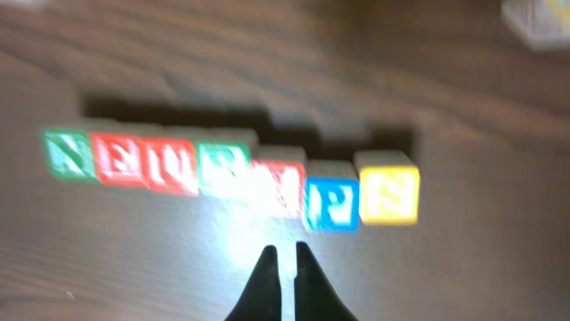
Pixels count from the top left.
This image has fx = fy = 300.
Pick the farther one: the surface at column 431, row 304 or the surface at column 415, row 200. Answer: surface at column 431, row 304
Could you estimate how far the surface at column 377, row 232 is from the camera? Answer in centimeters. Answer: 20.3
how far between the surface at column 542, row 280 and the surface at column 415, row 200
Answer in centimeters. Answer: 12.5
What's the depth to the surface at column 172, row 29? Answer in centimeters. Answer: 17.3
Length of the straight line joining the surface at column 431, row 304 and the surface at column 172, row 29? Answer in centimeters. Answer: 25.3
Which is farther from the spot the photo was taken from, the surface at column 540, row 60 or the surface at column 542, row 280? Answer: surface at column 542, row 280
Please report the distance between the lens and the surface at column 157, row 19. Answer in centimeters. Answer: 17.2
